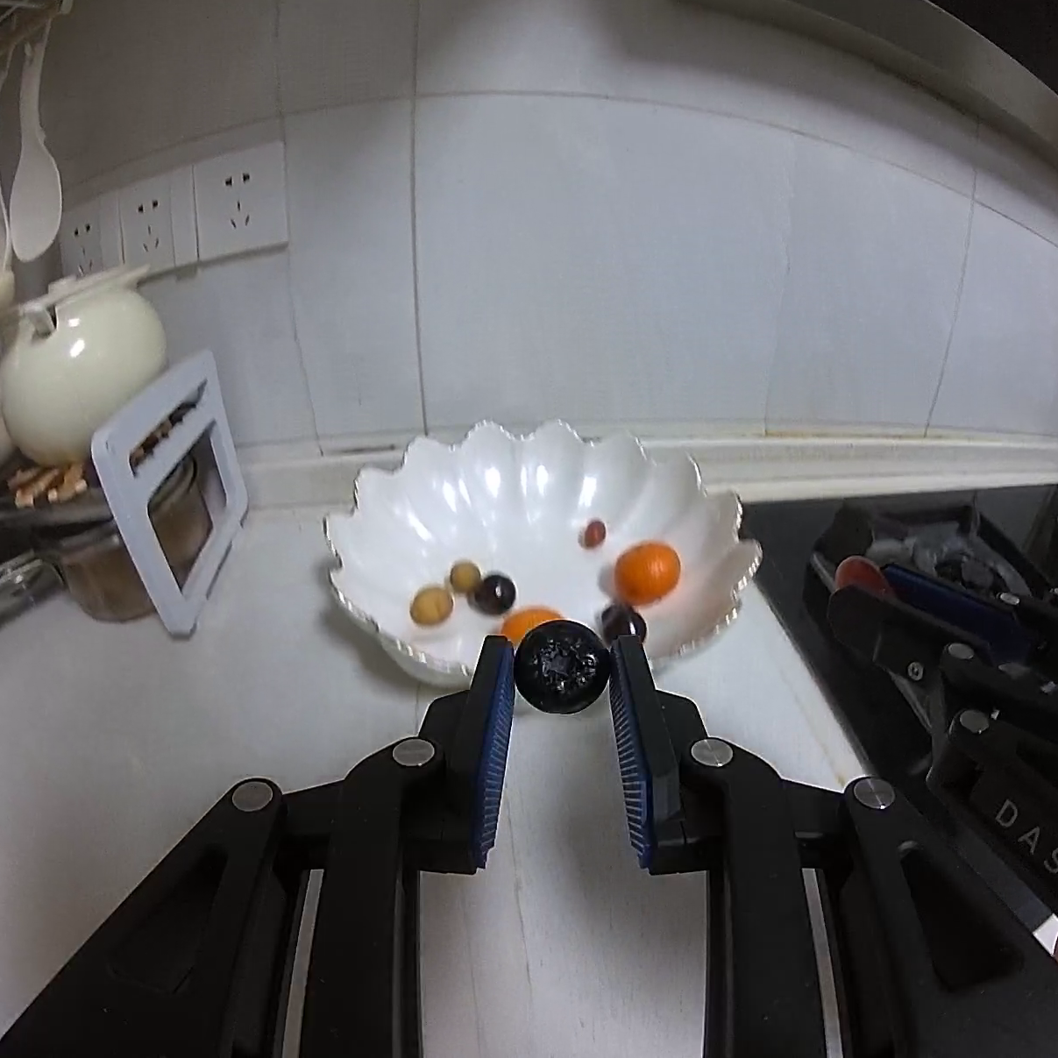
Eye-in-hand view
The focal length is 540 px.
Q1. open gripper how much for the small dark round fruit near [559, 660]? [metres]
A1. about 0.022 m

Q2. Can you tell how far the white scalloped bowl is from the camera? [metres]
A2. about 0.452 m

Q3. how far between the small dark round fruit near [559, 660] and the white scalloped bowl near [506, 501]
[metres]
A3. about 0.339 m

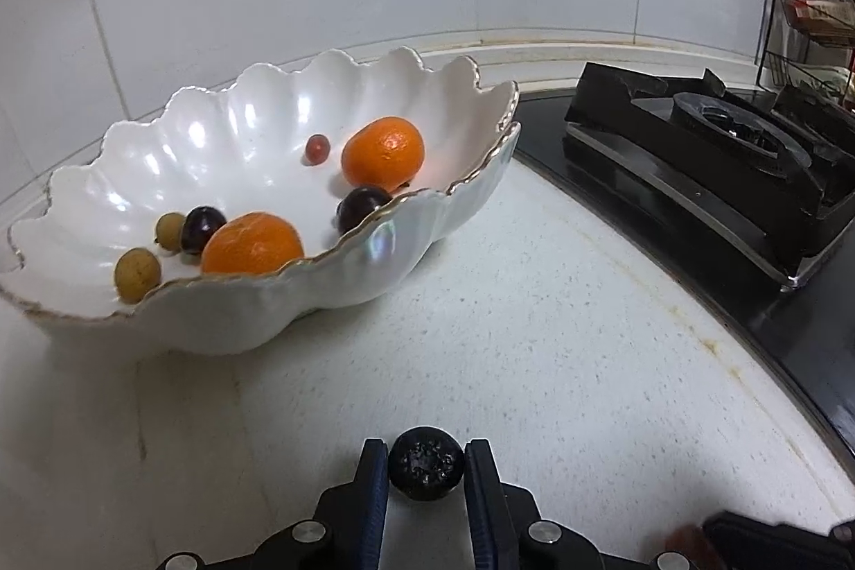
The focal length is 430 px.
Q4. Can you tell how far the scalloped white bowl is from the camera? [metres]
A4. about 0.269 m

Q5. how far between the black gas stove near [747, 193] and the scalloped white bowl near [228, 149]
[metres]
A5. about 0.342 m

